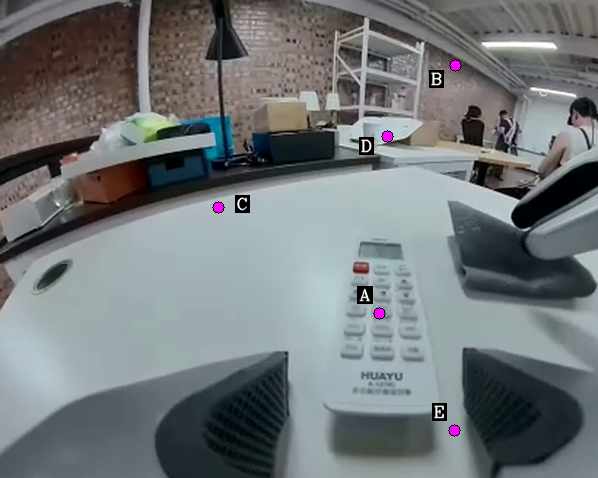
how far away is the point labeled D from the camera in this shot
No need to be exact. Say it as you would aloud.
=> Eighty-eight centimetres
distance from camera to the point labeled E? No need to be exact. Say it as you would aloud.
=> Six centimetres
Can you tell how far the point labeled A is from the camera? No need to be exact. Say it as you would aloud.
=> Nine centimetres
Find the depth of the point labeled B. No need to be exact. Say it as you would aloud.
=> Two hundred eighty centimetres
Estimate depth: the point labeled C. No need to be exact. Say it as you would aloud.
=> Thirty-three centimetres
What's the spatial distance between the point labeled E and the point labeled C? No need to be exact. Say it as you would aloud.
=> Thirty-four centimetres
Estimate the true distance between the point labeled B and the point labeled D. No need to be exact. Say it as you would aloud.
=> Four hundred sixteen centimetres
